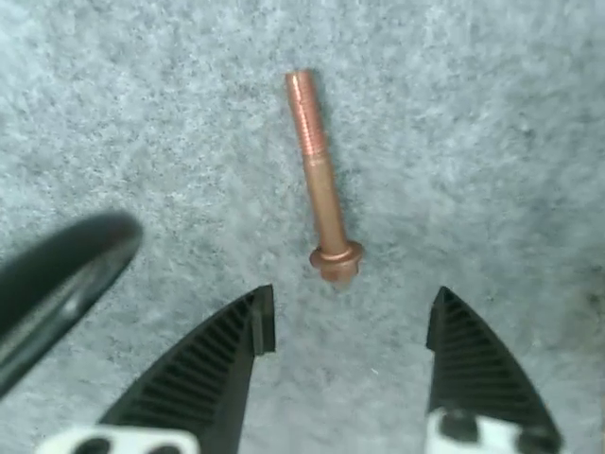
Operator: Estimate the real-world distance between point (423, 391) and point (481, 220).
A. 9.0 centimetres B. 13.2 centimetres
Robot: A
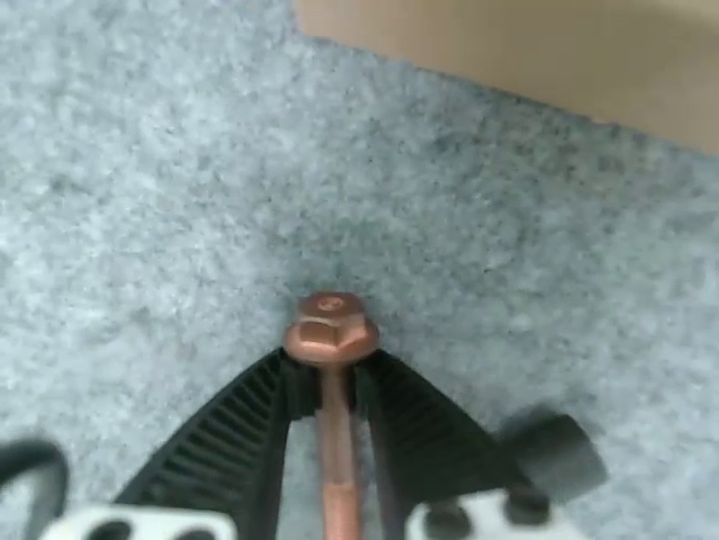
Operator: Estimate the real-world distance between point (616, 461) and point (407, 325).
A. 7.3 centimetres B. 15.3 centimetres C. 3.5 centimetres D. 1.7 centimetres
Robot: A
